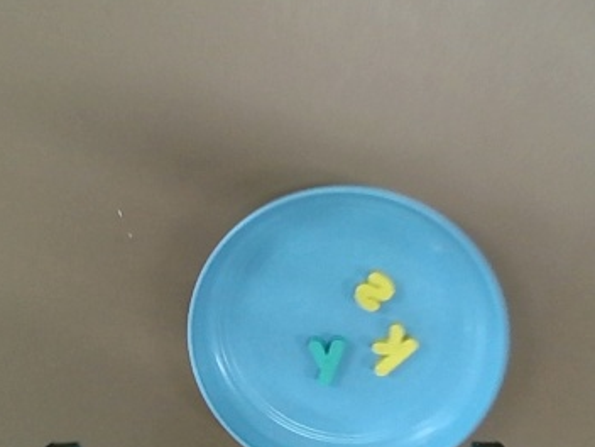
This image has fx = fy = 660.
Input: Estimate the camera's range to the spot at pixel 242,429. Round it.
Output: Somewhere near 17 inches.
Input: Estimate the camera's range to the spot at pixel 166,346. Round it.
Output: Somewhere near 18 inches.
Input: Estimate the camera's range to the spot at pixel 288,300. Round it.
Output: Somewhere near 17 inches.
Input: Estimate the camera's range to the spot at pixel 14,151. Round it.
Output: Somewhere near 17 inches.
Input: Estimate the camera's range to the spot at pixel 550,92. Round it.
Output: Somewhere near 15 inches.
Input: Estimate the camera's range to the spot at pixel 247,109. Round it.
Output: Somewhere near 16 inches.
